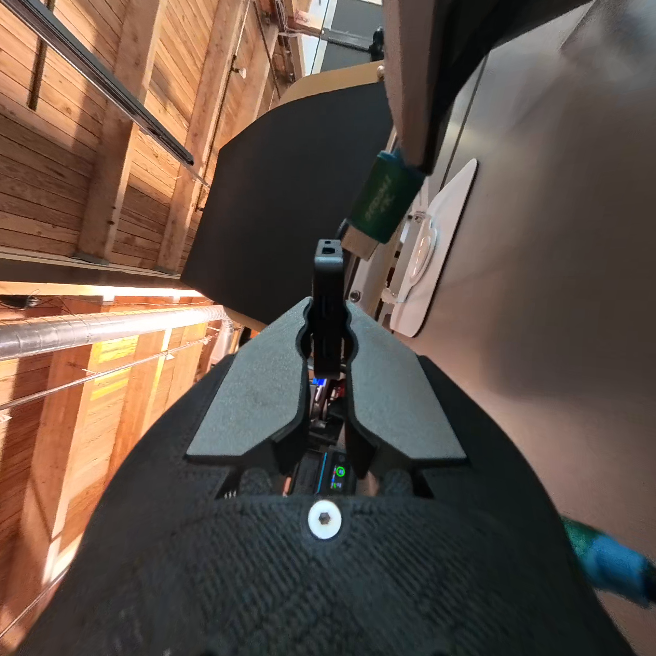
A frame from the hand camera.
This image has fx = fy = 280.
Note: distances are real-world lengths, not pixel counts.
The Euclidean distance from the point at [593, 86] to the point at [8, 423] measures 4.14 m.
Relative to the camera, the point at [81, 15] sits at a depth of 2.21 m.
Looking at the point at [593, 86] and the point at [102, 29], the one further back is the point at [102, 29].
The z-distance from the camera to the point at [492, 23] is 0.08 m.
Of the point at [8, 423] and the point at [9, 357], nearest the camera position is the point at [9, 357].
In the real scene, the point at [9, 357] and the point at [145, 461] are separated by 2.55 m, point to point.
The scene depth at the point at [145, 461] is 0.06 m.
